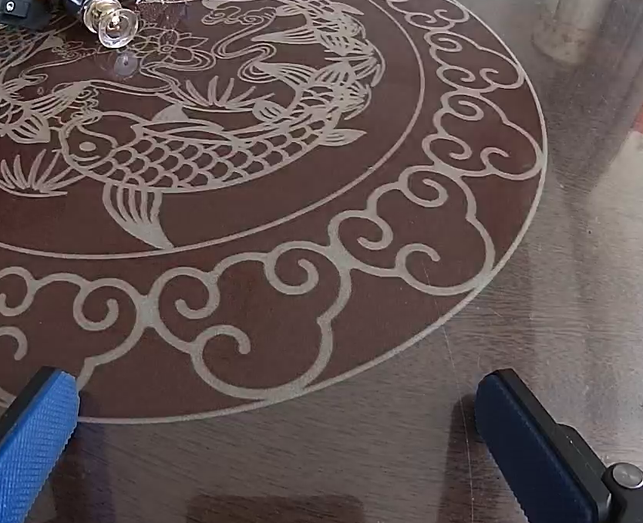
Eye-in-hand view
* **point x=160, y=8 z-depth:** 21.8 centimetres
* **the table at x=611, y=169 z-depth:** 17.5 centimetres
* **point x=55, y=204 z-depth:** 14.2 centimetres
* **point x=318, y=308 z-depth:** 13.1 centimetres
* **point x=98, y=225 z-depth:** 13.9 centimetres
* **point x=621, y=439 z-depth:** 11.3 centimetres
